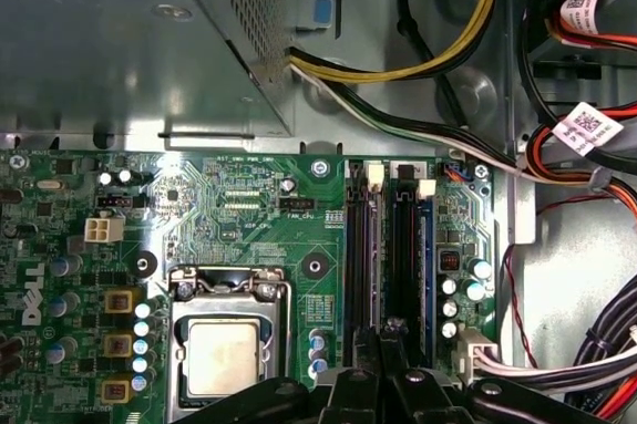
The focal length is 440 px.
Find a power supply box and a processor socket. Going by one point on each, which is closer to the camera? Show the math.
Power supply box: at (134, 21), depth ≈ 7.4 cm
Processor socket: at (221, 357), depth ≈ 18.4 cm
Comparison: 7.4 < 18.4
Closer to the camera: power supply box
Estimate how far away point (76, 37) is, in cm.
8.1
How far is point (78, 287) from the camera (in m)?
0.189
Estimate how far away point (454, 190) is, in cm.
19.8
